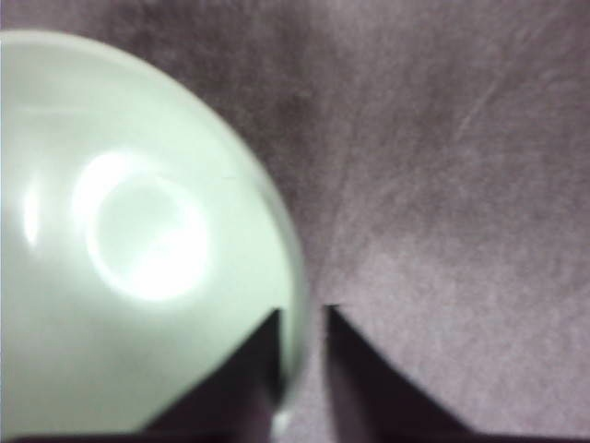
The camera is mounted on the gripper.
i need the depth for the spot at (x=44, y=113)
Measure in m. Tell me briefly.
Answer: From where the picture was taken, the spot at (x=44, y=113) is about 0.129 metres away.
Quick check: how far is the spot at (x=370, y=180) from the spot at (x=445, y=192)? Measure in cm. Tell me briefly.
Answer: Going straight from the spot at (x=370, y=180) to the spot at (x=445, y=192) covers 2.6 centimetres.
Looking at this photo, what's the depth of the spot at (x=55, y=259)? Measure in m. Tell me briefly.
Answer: Seen from the camera, the spot at (x=55, y=259) lies at a depth of 0.154 metres.
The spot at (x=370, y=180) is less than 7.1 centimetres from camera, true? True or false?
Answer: False
